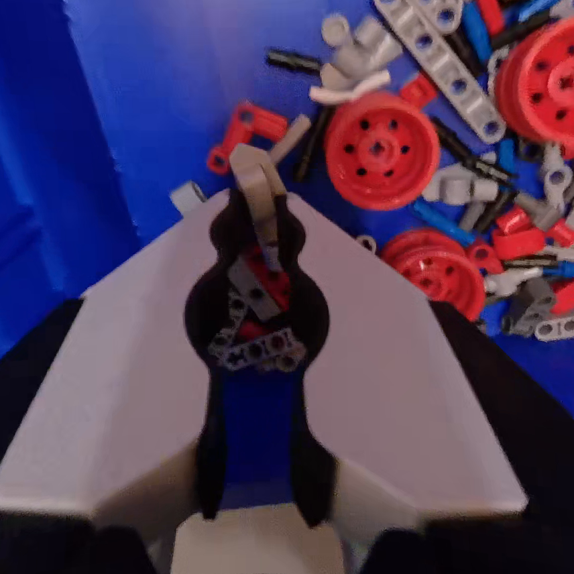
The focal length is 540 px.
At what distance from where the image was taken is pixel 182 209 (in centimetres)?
17.2

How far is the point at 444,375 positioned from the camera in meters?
0.084

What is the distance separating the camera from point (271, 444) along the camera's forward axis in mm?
175

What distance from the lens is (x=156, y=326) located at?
9.0 centimetres

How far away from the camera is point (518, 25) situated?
0.478ft

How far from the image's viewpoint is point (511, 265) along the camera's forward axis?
18.0 centimetres

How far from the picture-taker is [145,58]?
154mm

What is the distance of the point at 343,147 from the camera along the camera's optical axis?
0.522 ft

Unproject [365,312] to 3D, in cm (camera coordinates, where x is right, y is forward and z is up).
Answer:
(1.3, 9.5, -0.4)

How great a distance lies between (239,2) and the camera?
0.485 feet

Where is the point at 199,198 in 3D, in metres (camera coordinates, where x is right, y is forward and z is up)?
(-0.029, 0.169, 0.029)
